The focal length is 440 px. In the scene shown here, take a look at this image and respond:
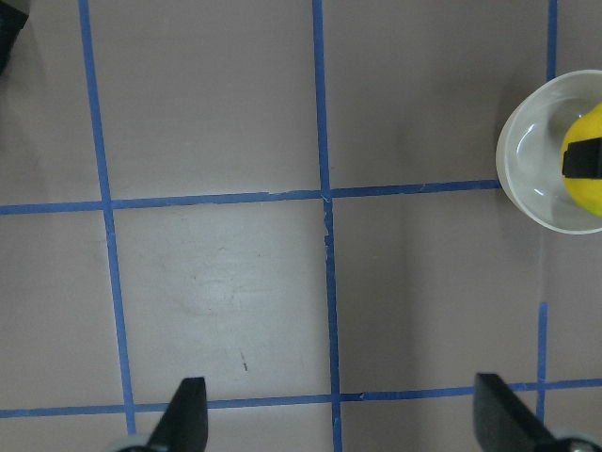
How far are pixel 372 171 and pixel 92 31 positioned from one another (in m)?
0.33

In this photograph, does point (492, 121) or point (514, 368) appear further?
point (514, 368)

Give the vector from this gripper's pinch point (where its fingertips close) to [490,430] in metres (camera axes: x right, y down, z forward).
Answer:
(0.044, 0.004, -0.028)

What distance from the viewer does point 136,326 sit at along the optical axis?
0.49 meters

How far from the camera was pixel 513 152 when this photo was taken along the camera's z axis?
0.47 meters

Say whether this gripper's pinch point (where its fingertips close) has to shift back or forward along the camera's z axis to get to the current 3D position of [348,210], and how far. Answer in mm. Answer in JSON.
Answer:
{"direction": "forward", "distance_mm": 318}

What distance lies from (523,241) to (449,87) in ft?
0.62

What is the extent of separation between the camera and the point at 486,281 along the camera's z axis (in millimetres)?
492

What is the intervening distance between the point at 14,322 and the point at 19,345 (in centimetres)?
2.7

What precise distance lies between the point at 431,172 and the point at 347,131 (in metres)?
0.10

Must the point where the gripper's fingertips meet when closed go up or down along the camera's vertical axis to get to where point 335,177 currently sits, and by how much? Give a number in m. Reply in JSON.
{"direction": "up", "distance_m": 0.112}

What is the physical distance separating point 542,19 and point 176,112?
1.298 feet

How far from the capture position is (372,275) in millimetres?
489

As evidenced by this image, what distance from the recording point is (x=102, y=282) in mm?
487

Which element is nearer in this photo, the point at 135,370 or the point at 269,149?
the point at 269,149

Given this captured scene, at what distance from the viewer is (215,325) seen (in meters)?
0.50

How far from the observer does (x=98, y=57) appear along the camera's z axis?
1.488 ft

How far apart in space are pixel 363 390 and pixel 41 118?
0.47m

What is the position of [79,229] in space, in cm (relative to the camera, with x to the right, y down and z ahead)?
(-24.6, 0.2, 47.9)

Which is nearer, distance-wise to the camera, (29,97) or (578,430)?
(29,97)

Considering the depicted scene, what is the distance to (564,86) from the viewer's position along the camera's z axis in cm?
41.9

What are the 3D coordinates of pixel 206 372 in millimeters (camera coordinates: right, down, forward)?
(-112, 167, 504)

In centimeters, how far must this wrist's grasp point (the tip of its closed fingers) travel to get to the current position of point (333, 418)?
39.1

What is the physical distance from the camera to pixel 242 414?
51.1 cm

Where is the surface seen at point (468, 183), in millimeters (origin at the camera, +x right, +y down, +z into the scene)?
(181, -49, 476)
